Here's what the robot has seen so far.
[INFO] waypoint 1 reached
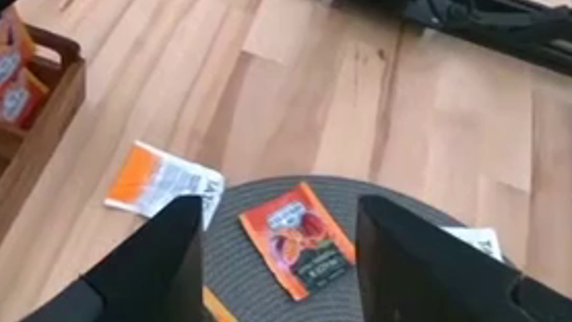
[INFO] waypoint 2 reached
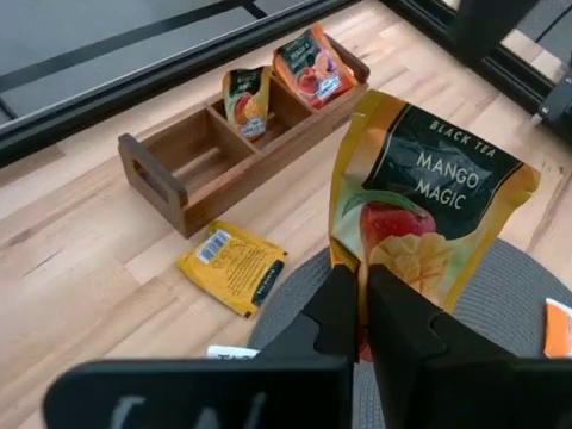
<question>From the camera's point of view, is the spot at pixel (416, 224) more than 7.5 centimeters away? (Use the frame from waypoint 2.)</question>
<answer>yep</answer>
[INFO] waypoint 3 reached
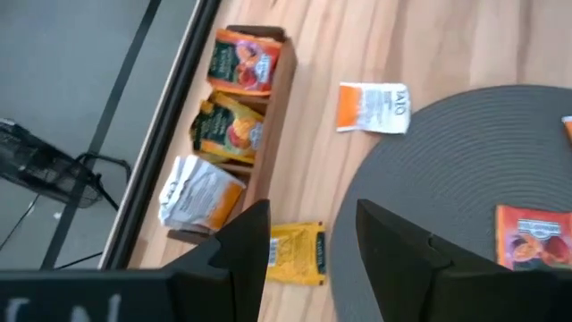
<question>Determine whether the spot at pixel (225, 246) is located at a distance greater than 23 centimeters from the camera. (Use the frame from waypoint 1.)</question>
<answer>yep</answer>
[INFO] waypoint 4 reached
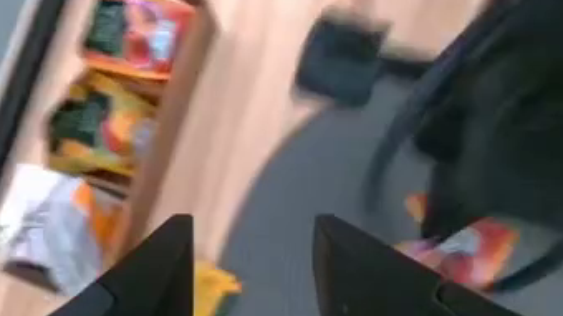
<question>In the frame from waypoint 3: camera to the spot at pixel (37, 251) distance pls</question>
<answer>about 132.9 centimeters</answer>
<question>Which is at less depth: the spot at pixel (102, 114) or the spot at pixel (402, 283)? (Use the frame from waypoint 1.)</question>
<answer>the spot at pixel (402, 283)</answer>
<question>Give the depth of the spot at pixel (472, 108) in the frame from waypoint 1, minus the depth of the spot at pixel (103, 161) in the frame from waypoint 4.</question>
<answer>25.2 centimeters</answer>
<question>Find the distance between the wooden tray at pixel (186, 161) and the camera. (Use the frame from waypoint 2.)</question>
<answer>about 36.3 centimeters</answer>
